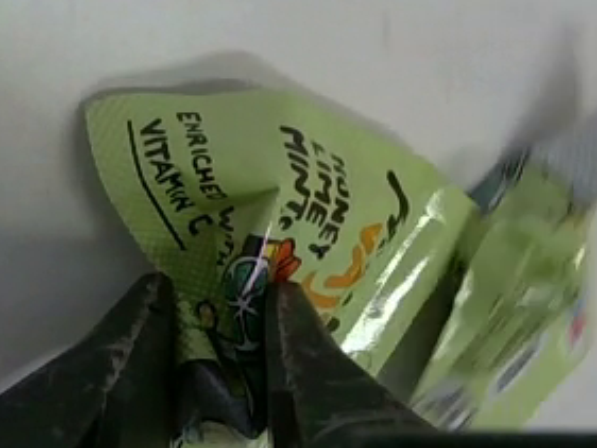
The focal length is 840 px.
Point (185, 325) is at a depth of 12 cm.
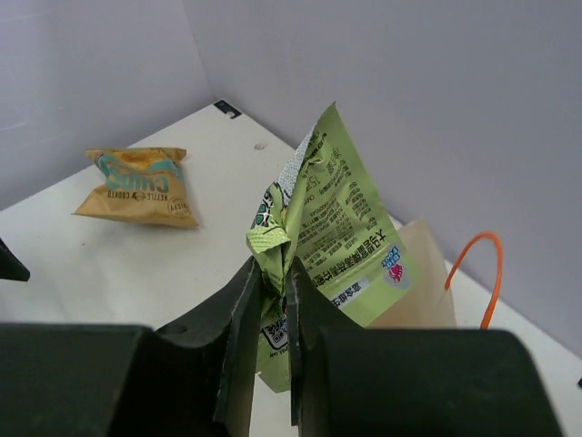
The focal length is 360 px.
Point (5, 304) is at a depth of 65 cm.
